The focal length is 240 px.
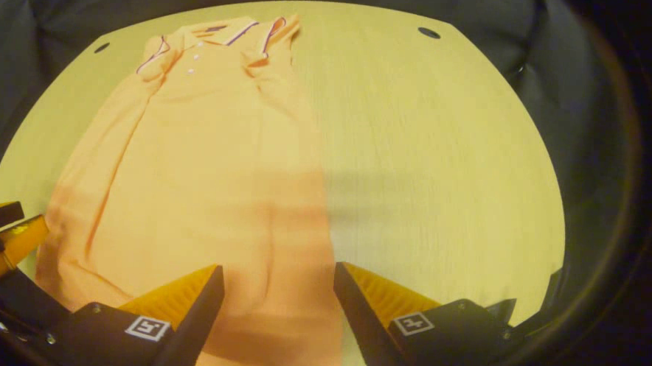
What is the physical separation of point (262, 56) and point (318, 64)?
80mm

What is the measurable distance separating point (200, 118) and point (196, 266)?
0.176 meters

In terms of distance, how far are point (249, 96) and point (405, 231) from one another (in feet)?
0.746

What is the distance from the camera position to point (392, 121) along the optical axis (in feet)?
0.815

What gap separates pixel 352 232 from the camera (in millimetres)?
189

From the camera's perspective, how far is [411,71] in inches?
11.94

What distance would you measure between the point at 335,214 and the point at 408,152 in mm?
106

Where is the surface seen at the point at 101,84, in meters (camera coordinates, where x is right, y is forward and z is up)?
(-0.410, 0.252, 0.210)

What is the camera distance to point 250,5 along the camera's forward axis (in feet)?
1.385

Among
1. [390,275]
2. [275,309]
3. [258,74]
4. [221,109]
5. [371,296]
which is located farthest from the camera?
[258,74]

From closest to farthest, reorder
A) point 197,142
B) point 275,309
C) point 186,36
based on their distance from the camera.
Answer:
point 275,309 < point 197,142 < point 186,36

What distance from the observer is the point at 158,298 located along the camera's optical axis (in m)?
0.083

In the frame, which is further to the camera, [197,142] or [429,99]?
[429,99]

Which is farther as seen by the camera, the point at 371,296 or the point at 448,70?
the point at 448,70

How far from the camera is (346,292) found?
0.436 feet

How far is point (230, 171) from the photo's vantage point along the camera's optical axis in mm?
201

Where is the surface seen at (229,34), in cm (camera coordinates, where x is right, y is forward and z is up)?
(-16.0, 32.0, 30.5)

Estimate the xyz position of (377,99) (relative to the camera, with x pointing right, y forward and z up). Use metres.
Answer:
(0.066, 0.264, 0.111)

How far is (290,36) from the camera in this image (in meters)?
0.309

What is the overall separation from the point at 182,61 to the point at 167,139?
19.0 cm

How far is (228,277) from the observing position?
160mm

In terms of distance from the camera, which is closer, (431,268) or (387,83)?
(431,268)

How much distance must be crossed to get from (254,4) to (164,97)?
454 millimetres
